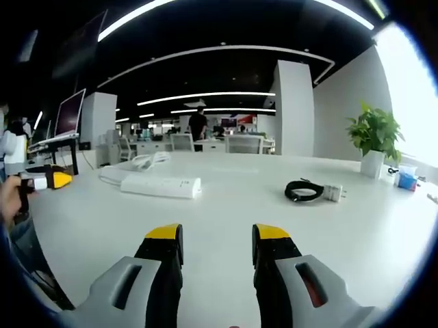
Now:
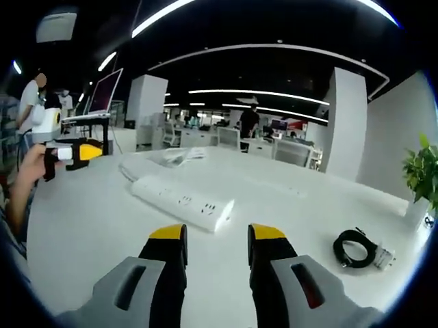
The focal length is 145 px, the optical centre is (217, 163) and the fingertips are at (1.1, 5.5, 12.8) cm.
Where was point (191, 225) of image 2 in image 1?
[173, 198]
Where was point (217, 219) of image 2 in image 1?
[192, 189]
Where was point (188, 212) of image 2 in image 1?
[170, 189]
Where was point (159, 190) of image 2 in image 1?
[144, 182]
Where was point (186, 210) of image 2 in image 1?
[168, 188]
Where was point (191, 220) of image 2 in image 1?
[172, 194]
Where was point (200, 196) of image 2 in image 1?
[176, 178]
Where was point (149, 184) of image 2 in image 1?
[134, 180]
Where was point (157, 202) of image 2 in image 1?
[144, 190]
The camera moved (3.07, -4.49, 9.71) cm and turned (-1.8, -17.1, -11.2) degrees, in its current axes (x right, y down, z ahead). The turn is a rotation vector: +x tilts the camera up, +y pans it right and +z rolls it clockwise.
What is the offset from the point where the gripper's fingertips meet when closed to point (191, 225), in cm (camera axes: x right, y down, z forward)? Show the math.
In image 1: (173, 198)
Lens distortion: small
Without the rotation = (173, 198) rotated by (1.8, 17.1, 11.2) degrees = (212, 187)
Parallax in y = 187 - 225 = -38 px
Pixels from centre = 187 - 163 = 24 px
Depth = (focal length · move down - pixels from centre · move ahead) / parallax = (145 · (-4.49) - 24 · 9.71) / (-38) = (-651.05 - 233.04) / (-38) = -884.09 / (-38) = 23.3 cm
Right of the camera ≈ -4.6 cm
Down from the camera ≈ 10.9 cm
From the fingertips = (right, down, depth) - fingertips = (-4.6, 10.9, 23.3) - (1.1, 5.5, 12.8) = (-5.7, 5.4, 10.5) cm
Between the fingers? no
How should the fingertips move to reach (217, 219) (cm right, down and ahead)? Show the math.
In image 1: (192, 189)
Lens distortion: too large to triangulate
Depth ≈ 21.8 cm
Right of the camera ≈ -0.1 cm
Down from the camera ≈ 8.9 cm
From the fingertips = (right, down, depth) - fingertips = (-0.1, 8.9, 21.8) - (1.1, 5.5, 12.8) = (-1.2, 3.4, 9.0) cm
Between the fingers? no
